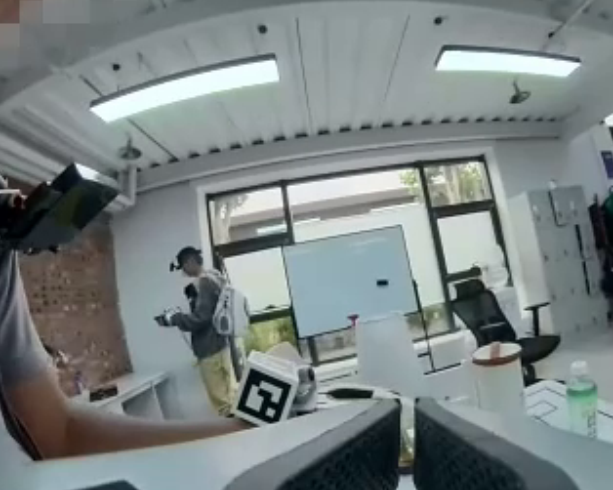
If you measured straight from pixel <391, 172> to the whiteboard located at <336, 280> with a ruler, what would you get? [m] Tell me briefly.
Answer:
Around 1.58 m.
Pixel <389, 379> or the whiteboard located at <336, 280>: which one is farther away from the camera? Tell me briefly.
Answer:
That's the whiteboard located at <336, 280>.
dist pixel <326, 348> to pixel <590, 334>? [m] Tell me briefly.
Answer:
3.09 m
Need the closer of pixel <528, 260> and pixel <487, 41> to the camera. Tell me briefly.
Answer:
Closer: pixel <487, 41>
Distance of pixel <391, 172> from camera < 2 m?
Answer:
No.
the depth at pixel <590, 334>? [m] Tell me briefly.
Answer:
Estimated at 2.23 m.
